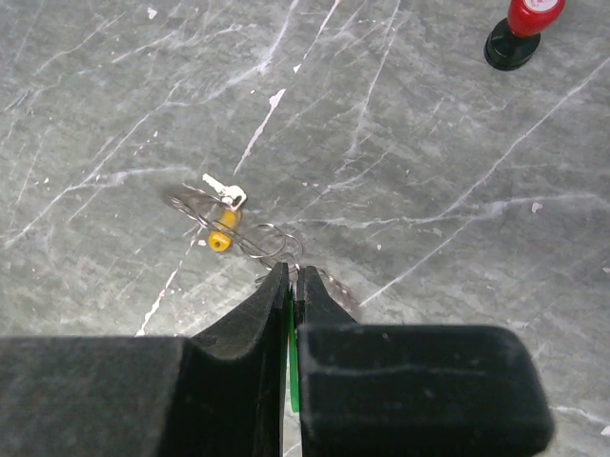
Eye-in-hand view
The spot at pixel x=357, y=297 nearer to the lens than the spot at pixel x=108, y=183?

yes

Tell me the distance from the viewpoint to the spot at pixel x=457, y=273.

around 13.3 inches

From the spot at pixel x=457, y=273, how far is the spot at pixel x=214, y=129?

around 10.9 inches

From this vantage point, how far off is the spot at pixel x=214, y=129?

around 15.3 inches

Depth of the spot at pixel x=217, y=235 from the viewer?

around 14.8 inches

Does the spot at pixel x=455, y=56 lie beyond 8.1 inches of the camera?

yes

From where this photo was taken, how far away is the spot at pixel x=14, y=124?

around 17.1 inches

